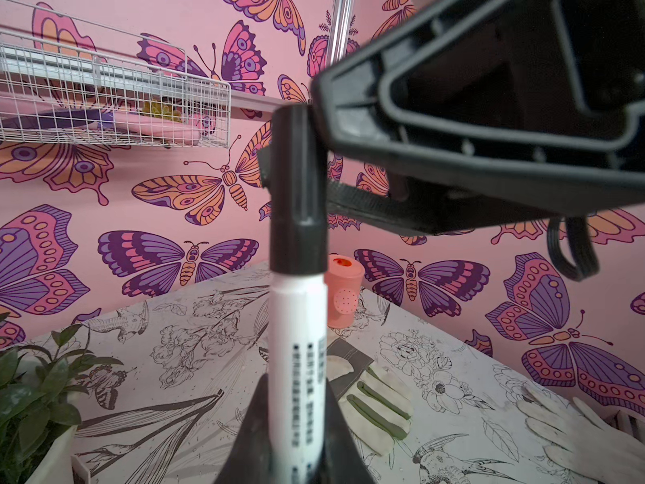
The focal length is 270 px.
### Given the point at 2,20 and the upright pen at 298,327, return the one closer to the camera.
The upright pen at 298,327.

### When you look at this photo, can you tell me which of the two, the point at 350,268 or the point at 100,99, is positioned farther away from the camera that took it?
The point at 350,268.

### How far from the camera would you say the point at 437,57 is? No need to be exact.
0.06 meters.

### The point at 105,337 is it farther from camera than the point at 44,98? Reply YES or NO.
YES.

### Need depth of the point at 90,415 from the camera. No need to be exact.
0.33 meters.

